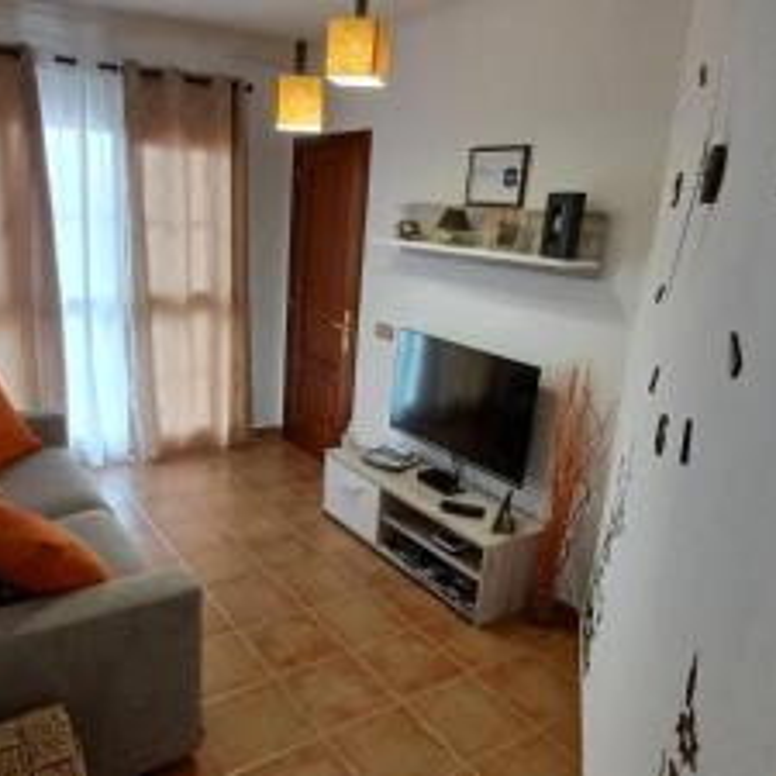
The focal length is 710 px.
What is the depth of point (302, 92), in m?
2.703
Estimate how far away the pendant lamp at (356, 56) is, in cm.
202.9
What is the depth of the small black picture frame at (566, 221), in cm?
258.4
